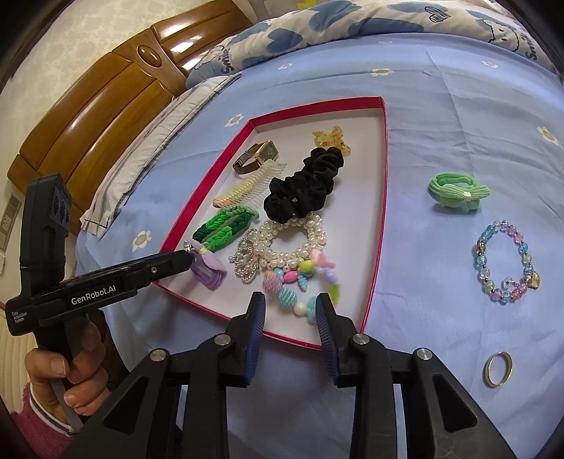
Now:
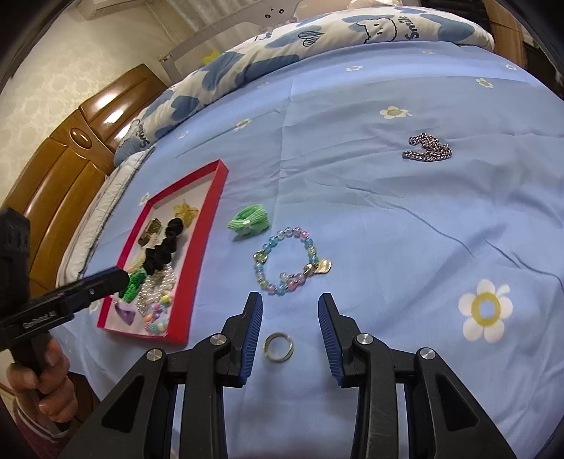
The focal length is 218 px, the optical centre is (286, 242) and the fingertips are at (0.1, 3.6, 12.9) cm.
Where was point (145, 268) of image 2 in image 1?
[263, 207]
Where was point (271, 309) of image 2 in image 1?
[494, 321]
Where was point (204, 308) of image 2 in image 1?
[400, 302]
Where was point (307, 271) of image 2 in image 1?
[527, 282]
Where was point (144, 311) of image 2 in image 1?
[251, 276]
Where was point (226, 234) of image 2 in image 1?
[416, 196]
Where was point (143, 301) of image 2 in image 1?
[252, 260]
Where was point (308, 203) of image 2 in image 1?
[511, 199]
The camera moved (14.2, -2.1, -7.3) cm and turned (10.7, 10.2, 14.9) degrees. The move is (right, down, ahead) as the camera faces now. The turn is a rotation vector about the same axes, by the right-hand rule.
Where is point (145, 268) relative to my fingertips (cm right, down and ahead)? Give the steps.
In image 1: (263, 207)
Lens distortion: too large to triangulate
Estimated depth ≈ 24.2 cm
Right of the camera ≈ -18.7 cm
Down from the camera ≈ 3.4 cm
Offset = (right, down, depth) − fingertips = (-18.7, 3.4, 24.2) − (0.1, 3.6, 12.9) = (-18.8, -0.2, 11.3) cm
Between the fingers? no
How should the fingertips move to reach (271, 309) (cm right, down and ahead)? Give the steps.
In image 1: (494, 321)
Lens distortion: too large to triangulate
Estimated depth ≈ 17.3 cm
Right of the camera ≈ -1.2 cm
Down from the camera ≈ 5.5 cm
Offset = (right, down, depth) − fingertips = (-1.2, 5.5, 17.3) − (0.1, 3.6, 12.9) = (-1.3, 1.9, 4.4) cm
Between the fingers? no
